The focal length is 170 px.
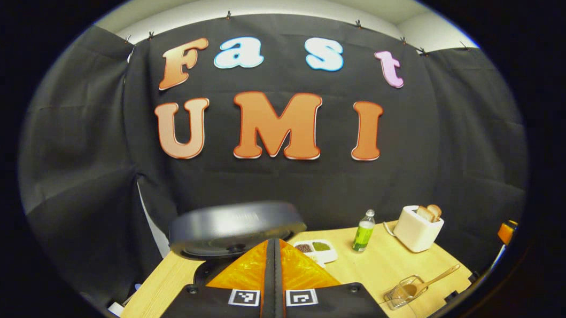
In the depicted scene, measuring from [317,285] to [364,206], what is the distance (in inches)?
33.68

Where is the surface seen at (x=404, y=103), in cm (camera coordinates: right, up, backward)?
(69.1, 36.2, -73.8)

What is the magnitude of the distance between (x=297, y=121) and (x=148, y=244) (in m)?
1.210

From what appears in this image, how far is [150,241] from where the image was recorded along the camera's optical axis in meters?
0.734

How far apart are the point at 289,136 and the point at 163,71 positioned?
2.563 ft

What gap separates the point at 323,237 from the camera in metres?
0.686

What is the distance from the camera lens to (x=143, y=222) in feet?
2.367

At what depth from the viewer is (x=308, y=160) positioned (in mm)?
737

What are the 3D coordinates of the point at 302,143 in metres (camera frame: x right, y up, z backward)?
(0.082, 0.074, -0.722)

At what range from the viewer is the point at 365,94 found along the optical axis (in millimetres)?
717

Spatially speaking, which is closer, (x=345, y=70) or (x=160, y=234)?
(x=345, y=70)

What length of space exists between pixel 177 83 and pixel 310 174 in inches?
32.18

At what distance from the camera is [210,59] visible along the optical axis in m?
0.642

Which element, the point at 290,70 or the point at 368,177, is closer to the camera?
the point at 290,70

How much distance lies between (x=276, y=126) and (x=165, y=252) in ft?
3.788

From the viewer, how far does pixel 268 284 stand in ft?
0.226

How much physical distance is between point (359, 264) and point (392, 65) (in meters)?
1.141

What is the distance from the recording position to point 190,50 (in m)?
0.620

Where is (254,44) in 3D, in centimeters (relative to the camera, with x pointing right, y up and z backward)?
(-12.3, 64.4, -65.0)

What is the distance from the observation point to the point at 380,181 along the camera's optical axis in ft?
2.560
